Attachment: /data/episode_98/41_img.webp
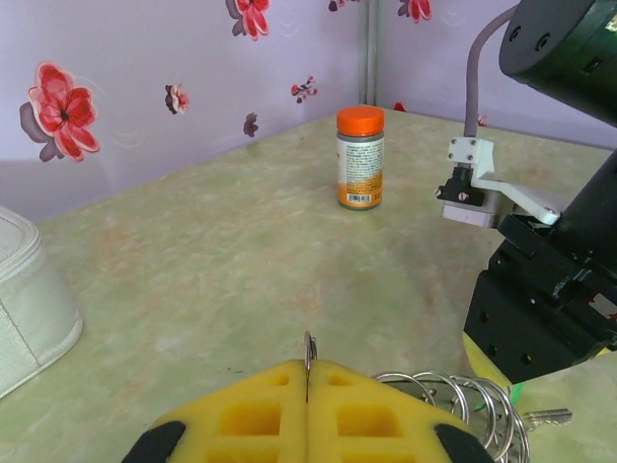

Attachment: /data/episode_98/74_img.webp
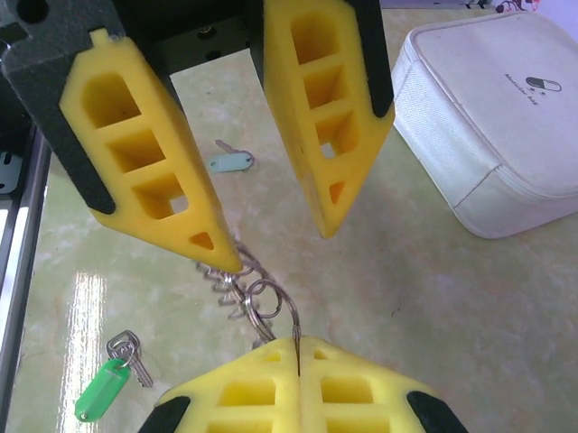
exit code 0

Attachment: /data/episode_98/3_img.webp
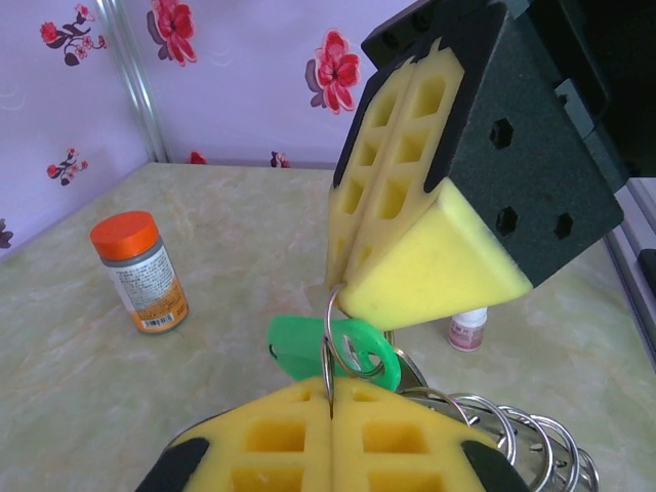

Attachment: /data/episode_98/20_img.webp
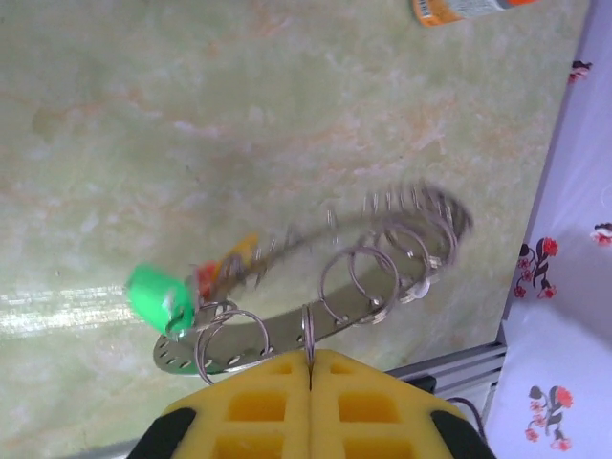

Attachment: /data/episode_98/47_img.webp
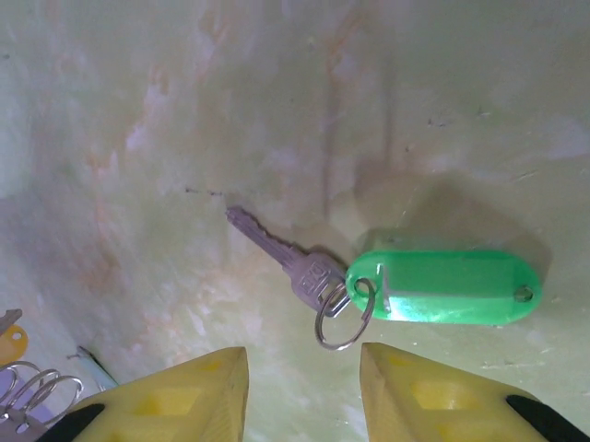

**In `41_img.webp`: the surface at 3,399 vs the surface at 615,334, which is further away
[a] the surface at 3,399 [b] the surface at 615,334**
[a] the surface at 3,399

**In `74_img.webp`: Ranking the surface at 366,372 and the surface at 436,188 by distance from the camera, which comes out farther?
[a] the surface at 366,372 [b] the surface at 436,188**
[b] the surface at 436,188

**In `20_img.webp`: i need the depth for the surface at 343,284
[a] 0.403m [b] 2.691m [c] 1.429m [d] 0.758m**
[a] 0.403m

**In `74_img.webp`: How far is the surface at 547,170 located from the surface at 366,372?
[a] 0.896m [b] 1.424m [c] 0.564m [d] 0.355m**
[d] 0.355m

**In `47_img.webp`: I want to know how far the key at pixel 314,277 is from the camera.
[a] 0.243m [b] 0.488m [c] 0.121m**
[c] 0.121m

